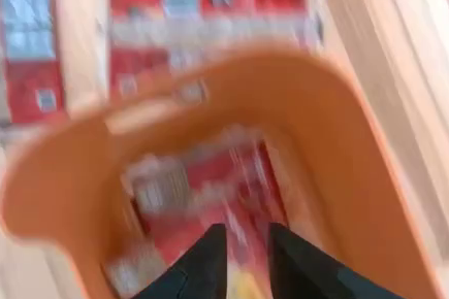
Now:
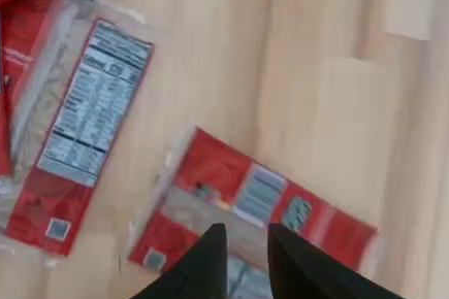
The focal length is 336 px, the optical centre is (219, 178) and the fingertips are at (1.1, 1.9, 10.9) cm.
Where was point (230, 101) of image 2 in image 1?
out of view
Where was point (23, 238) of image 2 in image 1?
[27, 120]
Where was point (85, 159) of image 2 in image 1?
[39, 40]
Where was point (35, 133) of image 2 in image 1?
out of view
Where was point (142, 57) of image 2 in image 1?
out of view
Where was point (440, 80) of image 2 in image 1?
out of view
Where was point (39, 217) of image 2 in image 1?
[30, 98]
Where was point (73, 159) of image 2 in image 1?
[31, 44]
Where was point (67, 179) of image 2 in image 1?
[34, 60]
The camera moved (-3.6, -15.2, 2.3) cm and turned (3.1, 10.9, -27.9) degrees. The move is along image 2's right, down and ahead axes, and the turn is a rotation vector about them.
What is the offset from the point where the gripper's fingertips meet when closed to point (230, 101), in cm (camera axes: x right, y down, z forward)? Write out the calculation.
Match in image 1: out of view, so can't triangulate
Estimated depth ≈ 25.1 cm
Right of the camera = (x - centre x) · depth / focal length = (230 - 219) · 25.1 / 336 = 0.8 cm
Down from the camera = (y - centre y) · depth / focal length = (101 - 178) · 25.1 / 336 = -5.8 cm
Offset = (right, down, depth) - fingertips = (0.8, -5.8, 25.1) - (1.1, 1.9, 10.9) = (-0.3, -7.7, 14.2) cm
Between the fingers? no
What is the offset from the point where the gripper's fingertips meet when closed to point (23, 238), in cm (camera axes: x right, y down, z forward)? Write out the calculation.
Match in image 1: (27, 120)
Lens distortion: small
Without the rotation = (27, 120) rotated by (-3.1, -10.9, 27.9) degrees = (-9, 23)
Disparity in y = 23 - 238 = -215 px
Pixels from centre = 23 - 178 = -155 px
Depth = (focal length · move down - pixels from centre · move ahead) / disparity = (336 · (-15.2) - (-155) · 2.3) / (-215) = (-5107.2 - (-356.5)) / (-215) = -4750.7 / (-215) = 22.1 cm
Right of the camera = (x - centre x) · depth / focal length = (23 - 219) · 22.1 / 336 = -12.9 cm
Down from the camera = (y - centre y) · depth / focal length = (238 - 178) · 22.1 / 336 = 3.9 cm
Offset = (right, down, depth) - fingertips = (-12.9, 3.9, 22.1) - (1.1, 1.9, 10.9) = (-14.0, 2.0, 11.2) cm
Between the fingers? no
